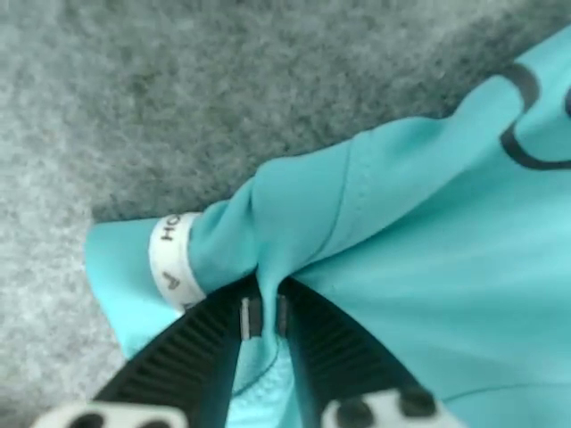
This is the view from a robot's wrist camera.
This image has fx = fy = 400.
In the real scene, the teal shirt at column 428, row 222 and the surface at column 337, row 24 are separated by 5 centimeters, point to point.
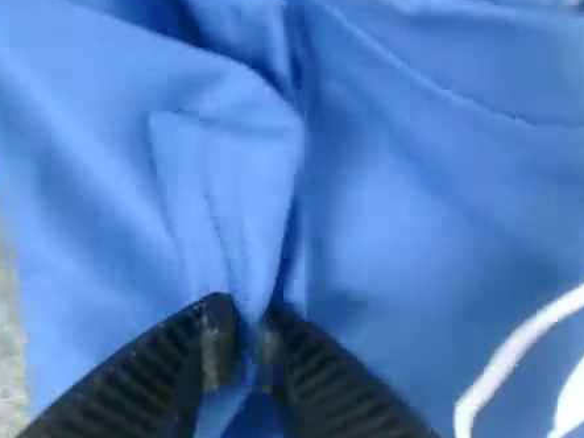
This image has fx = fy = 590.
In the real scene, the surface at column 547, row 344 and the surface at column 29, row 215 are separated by 11 centimeters, point to point.
